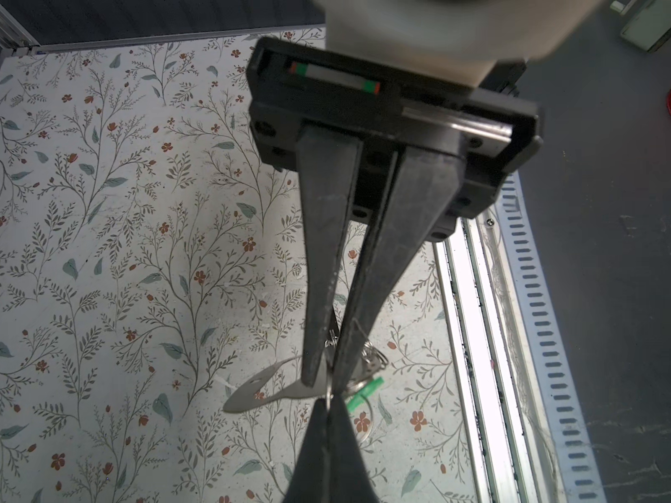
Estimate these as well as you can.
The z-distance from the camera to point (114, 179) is 16.5 inches.
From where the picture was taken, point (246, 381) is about 13.3 inches away.
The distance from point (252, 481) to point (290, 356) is 5.0 inches.
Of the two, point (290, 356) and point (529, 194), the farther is point (529, 194).
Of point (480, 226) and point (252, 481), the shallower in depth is point (252, 481).
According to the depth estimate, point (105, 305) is 14.4 inches from the camera.
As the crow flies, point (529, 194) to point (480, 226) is 3.4 inches.
